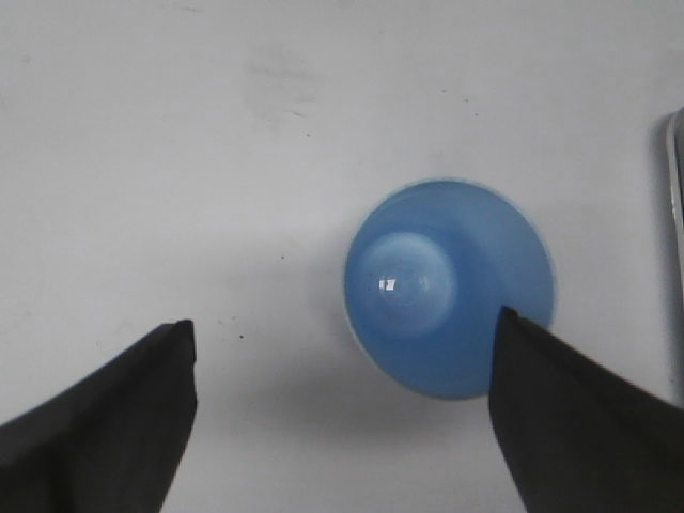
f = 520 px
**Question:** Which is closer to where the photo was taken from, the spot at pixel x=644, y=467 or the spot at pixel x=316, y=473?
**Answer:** The spot at pixel x=644, y=467.

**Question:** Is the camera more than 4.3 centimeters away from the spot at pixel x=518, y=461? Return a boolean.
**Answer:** True

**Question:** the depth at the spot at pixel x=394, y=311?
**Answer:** 25.5 centimeters.

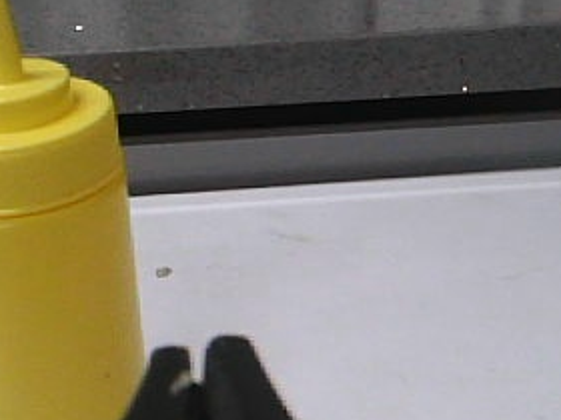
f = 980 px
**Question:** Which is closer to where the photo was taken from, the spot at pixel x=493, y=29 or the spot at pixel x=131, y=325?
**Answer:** The spot at pixel x=131, y=325.

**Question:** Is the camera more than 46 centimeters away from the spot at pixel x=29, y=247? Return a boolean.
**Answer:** False

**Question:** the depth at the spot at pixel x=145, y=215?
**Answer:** 58.1 centimeters.

